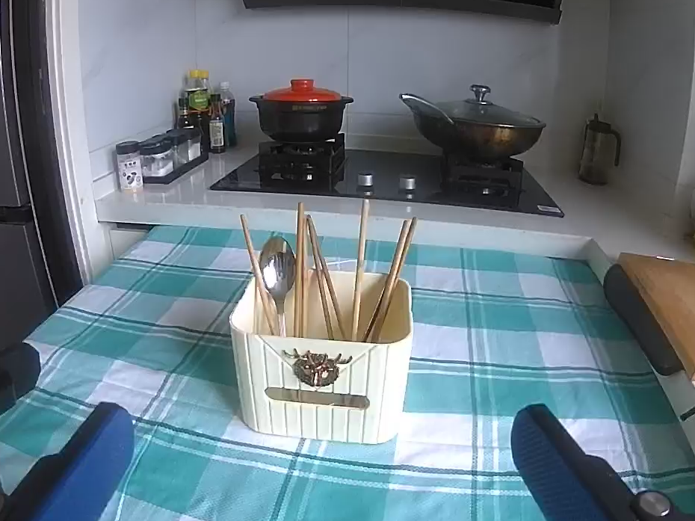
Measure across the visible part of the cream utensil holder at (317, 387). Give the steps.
Physical size: about 15.5 cm
Opposite edges: (234, 360), (408, 361)
Size in the image = sqrt((408 - 234)^2 + (361 - 360)^2) = 174 px
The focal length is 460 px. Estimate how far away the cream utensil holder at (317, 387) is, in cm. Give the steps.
Depth = focal length * physical size / size in the image = 460 * 15.5 / 174 = 41.0 cm
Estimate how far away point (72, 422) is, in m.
0.437
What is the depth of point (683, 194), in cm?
74.1
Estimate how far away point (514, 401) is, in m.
0.474
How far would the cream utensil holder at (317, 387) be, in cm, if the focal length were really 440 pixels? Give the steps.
Depth = focal length * physical size / size in the image = 440 * 15.5 / 174 = 39.2 cm
